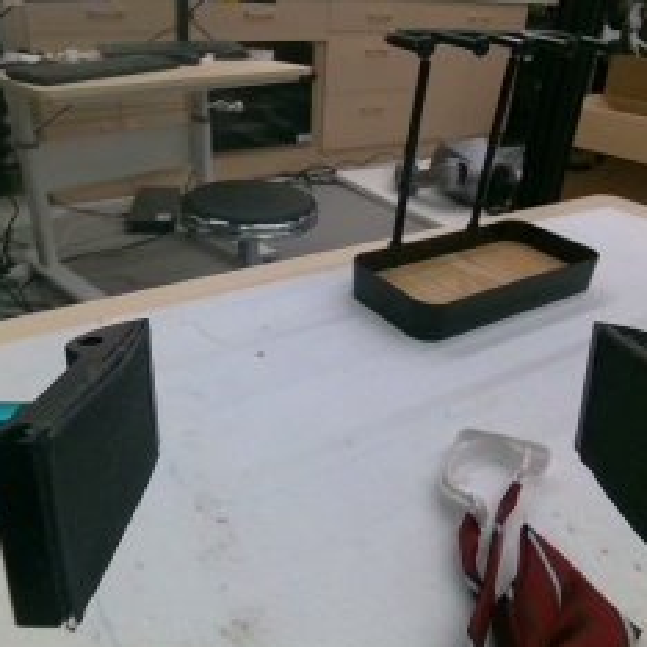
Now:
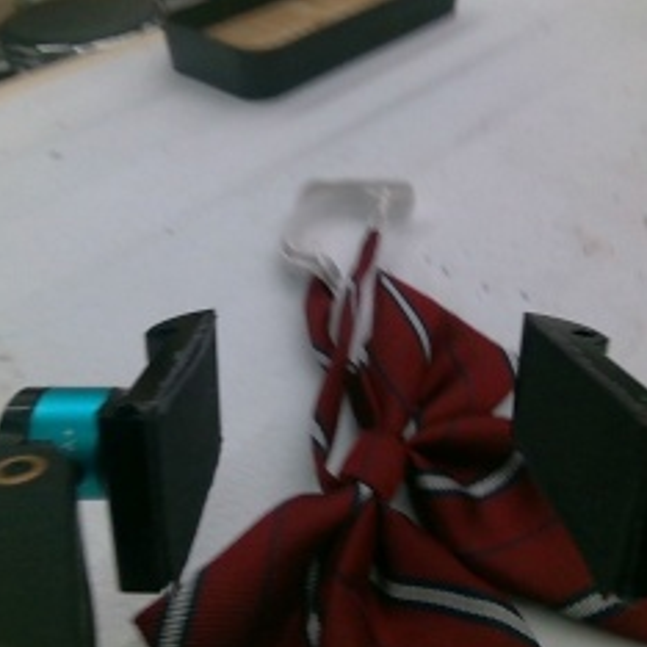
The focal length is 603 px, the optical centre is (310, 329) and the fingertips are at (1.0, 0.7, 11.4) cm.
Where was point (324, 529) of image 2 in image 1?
out of view
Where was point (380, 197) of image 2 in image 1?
[523, 454]
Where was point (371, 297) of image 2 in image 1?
[518, 544]
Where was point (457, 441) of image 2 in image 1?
out of view
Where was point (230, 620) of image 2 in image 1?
out of view
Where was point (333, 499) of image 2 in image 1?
out of view
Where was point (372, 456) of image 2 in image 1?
out of view
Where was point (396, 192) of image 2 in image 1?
[536, 451]
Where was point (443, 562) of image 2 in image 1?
out of view
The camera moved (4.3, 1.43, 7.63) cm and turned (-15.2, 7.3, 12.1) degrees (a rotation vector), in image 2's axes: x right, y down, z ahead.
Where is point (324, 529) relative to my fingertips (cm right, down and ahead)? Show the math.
Match in image 1: out of view, so can't triangulate
Estimated depth ≈ 13.6 cm
Right of the camera = (x - centre x) × depth / focal length = (324 - 310) × 13.6 / 603 = 0.3 cm
Down from the camera = (y - centre y) × depth / focal length = (529 - 329) × 13.6 / 603 = 4.5 cm
Offset = (right, down, depth) - fingertips = (0.3, 4.5, 13.6) - (1.0, 0.7, 11.4) = (-0.7, 3.8, 2.2) cm
Between the fingers? no
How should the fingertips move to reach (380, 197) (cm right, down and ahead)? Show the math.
Match in image 1: (523, 454)
Lens distortion: small
Corrected for the turn = (523, 454) rotated by (15.2, -7.3, -12.1) degrees = (442, 254)
Shift in x = 442 - 380 = 62 px
Pixels from centre = 442 - 310 = 132 px
Depth = (focal length × move right - pixels from centre × move ahead) / shift = (603 × 4.3 - 132 × 7.63) / 62 = (2592.9 - 1007.16) / 62 = 1585.74 / 62 = 25.6 cm
Right of the camera = (x - centre x) × depth / focal length = (380 - 310) × 25.6 / 603 = 3.0 cm
Down from the camera = (y - centre y) × depth / focal length = (197 - 329) × 25.6 / 603 = -5.6 cm
Offset = (right, down, depth) - fingertips = (3.0, -5.6, 25.6) - (1.0, 0.7, 11.4) = (2.0, -6.3, 14.2) cm
Between the fingers? no
